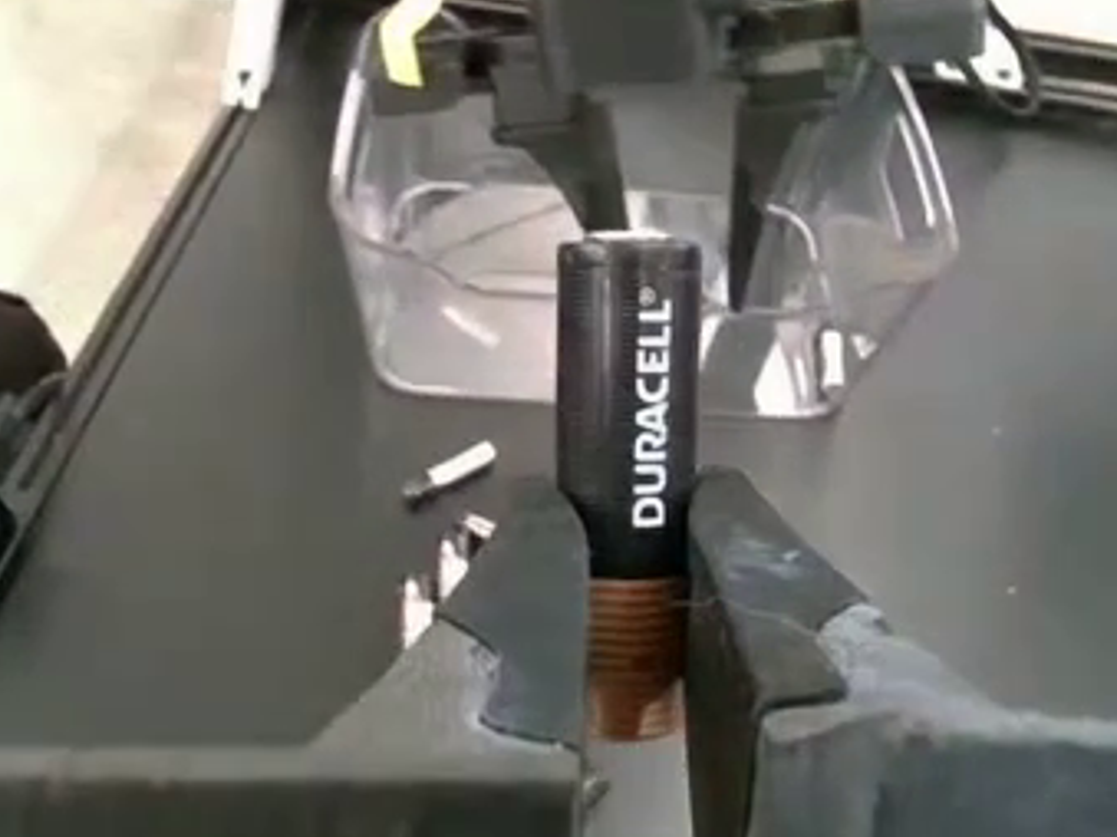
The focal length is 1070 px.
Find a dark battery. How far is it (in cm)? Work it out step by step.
Pixel: (630, 268)
Endpoints: (558, 405), (693, 405)
Span in pixels = 693 - 558 = 135 px
Physical span ≈ 1.3 cm
Distance = focal length × physical span / span in pixels = 1070 × 1.3 / 135 = 10.3 cm
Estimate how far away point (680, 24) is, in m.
0.284
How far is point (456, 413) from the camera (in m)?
0.505
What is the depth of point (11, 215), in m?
1.593
